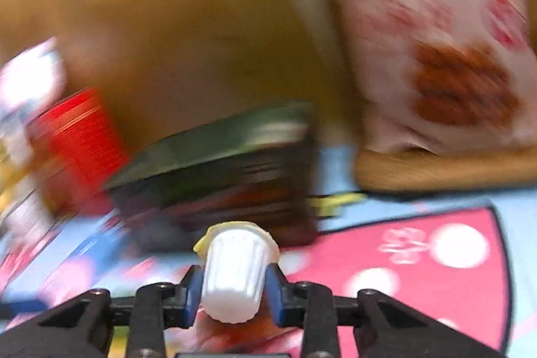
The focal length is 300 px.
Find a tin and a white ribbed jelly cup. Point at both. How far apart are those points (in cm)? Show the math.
Tin: pixel (224, 180), depth: about 22.3 cm
White ribbed jelly cup: pixel (233, 276), depth: about 13.5 cm
Difference across the image: about 5.1 cm
Depth difference = 22.3 - 13.5 = 8.8 cm
Straight-line distance = sqrt(difference across the image^2 + depth difference^2) = sqrt(5.1^2 + 8.8^2) = 10.2 cm
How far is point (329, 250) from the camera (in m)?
0.213
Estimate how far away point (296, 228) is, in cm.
22.5
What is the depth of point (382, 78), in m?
0.244
